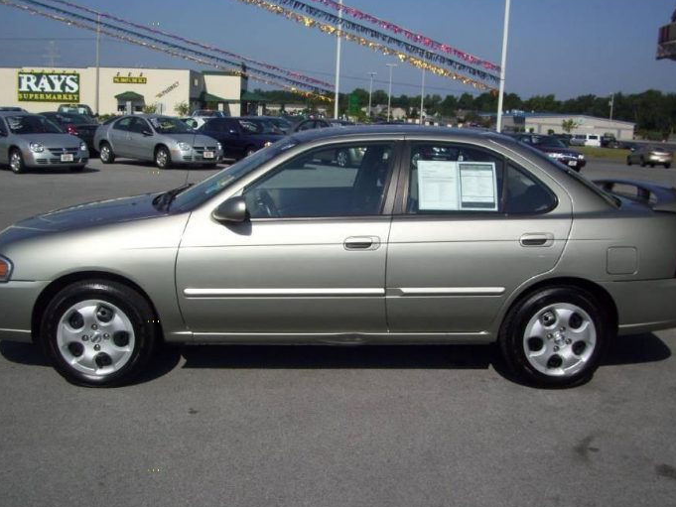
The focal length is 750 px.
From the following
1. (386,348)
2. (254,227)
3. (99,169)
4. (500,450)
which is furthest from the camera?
(99,169)

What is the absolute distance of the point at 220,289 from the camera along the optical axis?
4677mm

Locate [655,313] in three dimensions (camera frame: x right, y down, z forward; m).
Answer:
(2.09, 0.39, 4.88)

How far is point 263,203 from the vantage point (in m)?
4.86

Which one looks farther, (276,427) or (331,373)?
(331,373)

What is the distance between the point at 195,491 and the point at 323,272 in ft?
5.40

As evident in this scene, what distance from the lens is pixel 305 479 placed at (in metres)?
3.65

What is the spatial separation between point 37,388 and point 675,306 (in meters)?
4.19

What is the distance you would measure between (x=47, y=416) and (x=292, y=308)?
5.16 feet

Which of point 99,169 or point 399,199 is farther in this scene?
point 99,169

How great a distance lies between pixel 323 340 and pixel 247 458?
3.77ft

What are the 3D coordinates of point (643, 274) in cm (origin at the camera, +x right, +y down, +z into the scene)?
(199, 14, 484)

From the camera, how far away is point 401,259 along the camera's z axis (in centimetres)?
470

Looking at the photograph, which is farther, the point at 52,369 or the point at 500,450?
the point at 52,369

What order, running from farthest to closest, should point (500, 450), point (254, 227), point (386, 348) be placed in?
point (386, 348)
point (254, 227)
point (500, 450)

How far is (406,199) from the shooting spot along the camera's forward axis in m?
4.83

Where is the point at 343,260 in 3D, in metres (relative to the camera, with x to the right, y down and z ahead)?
(0.04, 0.04, 4.68)

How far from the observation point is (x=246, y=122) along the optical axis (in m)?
25.8

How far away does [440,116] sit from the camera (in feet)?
98.7

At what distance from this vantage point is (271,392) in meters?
4.77

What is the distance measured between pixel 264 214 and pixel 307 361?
1195 mm

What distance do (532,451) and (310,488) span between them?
4.12ft

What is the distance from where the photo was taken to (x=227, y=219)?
182 inches
